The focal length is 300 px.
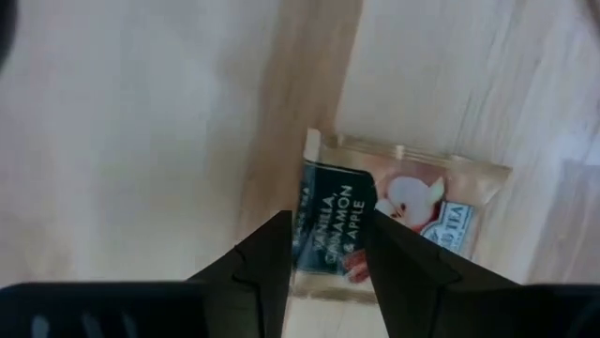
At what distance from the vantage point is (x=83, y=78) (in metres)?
0.093

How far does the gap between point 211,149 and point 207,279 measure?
0.051 metres

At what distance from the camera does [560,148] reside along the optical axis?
0.110 m

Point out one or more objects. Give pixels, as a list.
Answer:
- whitish tea sachet [394, 211]

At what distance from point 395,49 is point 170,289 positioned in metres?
0.093

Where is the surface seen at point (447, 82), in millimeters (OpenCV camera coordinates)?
(49, -30, 101)

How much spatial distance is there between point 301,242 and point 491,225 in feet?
0.245

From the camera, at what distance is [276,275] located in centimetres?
7.6

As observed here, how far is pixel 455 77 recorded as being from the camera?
0.331 feet

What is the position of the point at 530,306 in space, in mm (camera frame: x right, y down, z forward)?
(29, 17, 38)

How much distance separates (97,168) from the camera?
0.100m

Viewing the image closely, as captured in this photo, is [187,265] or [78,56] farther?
[187,265]

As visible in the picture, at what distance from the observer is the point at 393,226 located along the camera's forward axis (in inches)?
3.50

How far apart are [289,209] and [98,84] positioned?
2.86 inches

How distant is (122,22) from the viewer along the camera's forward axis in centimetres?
8.9

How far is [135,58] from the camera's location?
0.092m

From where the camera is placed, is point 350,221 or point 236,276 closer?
point 236,276
